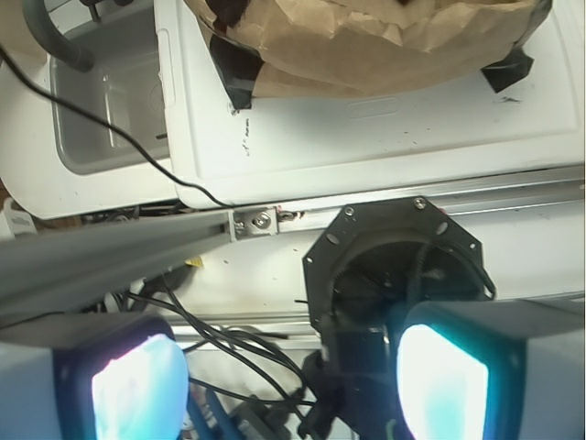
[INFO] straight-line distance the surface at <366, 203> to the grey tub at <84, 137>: 35.9 cm
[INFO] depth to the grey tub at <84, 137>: 37.7 cm
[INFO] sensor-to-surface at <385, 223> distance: 27.0 cm
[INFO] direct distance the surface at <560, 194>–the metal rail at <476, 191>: 8.0 cm
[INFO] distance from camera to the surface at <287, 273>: 32.8 cm
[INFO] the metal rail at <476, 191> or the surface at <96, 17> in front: The metal rail at <476, 191>
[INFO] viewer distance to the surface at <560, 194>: 25.2 cm
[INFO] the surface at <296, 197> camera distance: 30.0 cm
